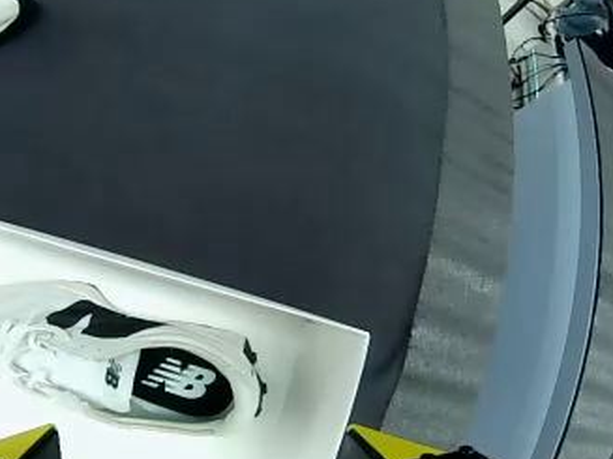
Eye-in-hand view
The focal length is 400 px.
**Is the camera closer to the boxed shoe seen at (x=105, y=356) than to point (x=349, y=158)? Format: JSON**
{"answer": true}

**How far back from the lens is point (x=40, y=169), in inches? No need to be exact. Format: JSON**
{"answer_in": 13}

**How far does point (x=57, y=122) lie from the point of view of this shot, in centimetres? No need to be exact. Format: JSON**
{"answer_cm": 35}

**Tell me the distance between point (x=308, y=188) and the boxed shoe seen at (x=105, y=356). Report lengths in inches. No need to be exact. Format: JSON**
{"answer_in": 10}

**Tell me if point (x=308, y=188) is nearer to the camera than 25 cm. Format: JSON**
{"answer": false}

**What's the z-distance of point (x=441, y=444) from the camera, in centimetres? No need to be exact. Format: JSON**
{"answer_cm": 41}

